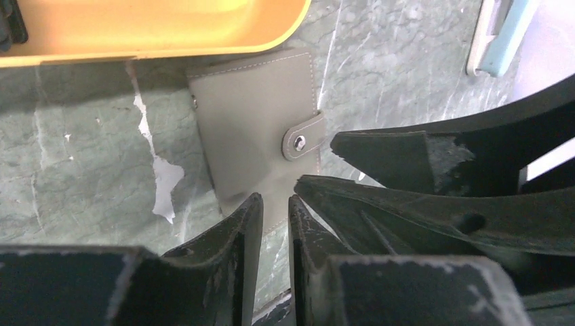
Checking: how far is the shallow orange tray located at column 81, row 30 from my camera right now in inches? 4.5 inches
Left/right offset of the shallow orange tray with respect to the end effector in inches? left by 2.9 inches
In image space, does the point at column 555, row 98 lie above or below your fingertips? above
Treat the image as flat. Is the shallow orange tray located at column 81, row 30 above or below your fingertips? above
